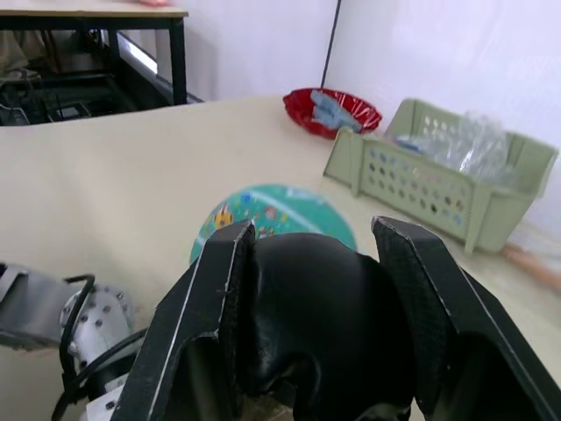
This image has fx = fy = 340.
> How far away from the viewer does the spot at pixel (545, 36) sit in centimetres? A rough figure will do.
62 centimetres
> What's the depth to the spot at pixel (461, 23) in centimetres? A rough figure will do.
72 centimetres
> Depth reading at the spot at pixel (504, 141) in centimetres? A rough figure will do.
52 centimetres
